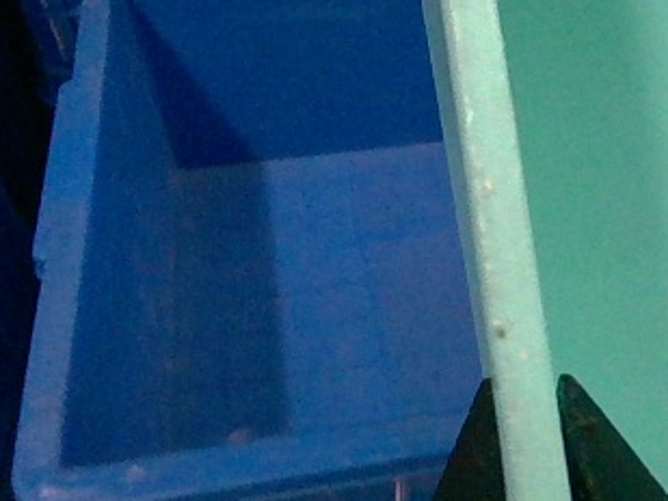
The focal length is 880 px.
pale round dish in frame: No.
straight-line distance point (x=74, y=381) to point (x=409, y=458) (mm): 130
